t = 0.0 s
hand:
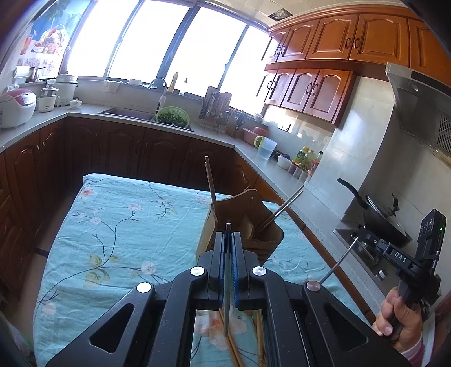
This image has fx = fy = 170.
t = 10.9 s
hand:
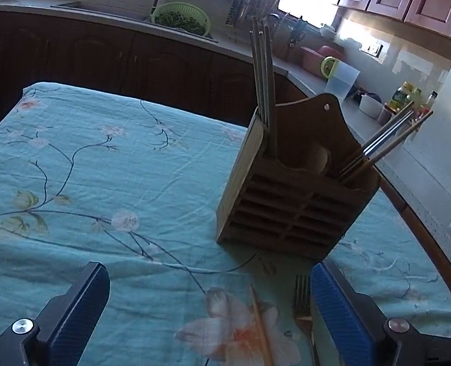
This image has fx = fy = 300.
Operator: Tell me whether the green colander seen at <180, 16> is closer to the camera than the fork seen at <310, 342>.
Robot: Nope
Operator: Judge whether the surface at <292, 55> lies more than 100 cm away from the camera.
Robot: Yep
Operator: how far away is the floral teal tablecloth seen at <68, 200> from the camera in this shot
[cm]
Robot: 29.6
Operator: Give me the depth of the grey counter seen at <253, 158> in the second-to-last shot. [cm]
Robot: 122.2
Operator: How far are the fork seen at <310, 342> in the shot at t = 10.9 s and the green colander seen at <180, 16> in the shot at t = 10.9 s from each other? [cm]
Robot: 152.5
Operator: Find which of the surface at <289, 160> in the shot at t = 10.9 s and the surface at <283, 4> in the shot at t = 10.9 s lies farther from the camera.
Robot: surface at <283, 4> in the shot at t = 10.9 s
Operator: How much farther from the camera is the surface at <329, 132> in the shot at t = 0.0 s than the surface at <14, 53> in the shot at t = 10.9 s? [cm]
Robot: 15.3
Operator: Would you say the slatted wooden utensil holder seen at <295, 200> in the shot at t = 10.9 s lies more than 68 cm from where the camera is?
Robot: Nope
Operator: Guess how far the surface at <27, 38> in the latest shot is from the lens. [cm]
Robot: 99.4
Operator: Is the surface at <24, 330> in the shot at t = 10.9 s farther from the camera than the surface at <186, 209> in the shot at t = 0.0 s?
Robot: Nope
